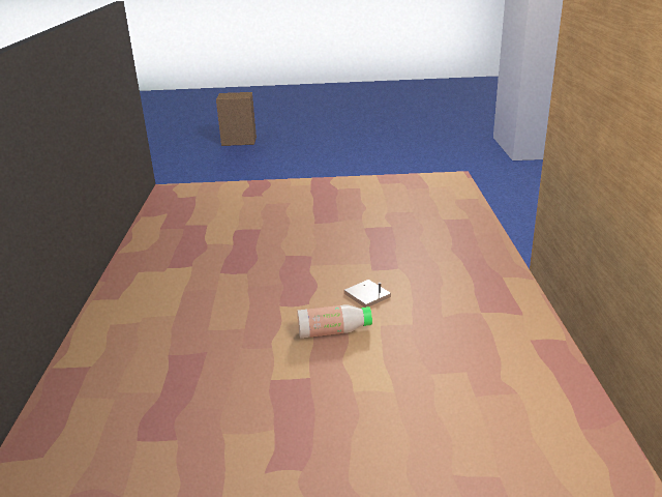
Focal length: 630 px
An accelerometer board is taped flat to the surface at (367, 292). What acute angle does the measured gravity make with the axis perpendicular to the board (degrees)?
0 degrees
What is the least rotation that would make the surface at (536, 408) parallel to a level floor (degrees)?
0 degrees
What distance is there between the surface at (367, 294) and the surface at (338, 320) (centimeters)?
13 centimeters
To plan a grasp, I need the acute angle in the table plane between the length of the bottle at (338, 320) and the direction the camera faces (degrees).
82 degrees
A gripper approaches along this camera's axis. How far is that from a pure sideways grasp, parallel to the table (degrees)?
27 degrees
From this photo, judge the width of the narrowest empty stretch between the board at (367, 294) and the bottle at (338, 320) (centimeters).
5 centimeters
